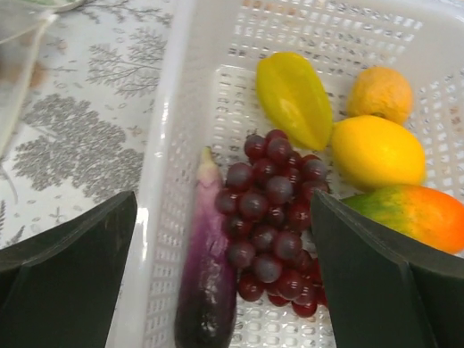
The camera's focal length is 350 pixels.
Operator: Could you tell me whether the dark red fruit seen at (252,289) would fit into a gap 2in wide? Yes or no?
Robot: yes
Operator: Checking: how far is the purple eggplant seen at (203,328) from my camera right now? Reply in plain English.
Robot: The depth is 9.5in.
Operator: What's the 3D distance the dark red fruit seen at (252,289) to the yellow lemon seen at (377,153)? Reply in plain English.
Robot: They're about 5.8in apart.
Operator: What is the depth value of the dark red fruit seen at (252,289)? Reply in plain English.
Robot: Roughly 10.1in from the viewpoint.
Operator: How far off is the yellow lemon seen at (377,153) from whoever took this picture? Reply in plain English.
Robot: About 11.3in from the camera.
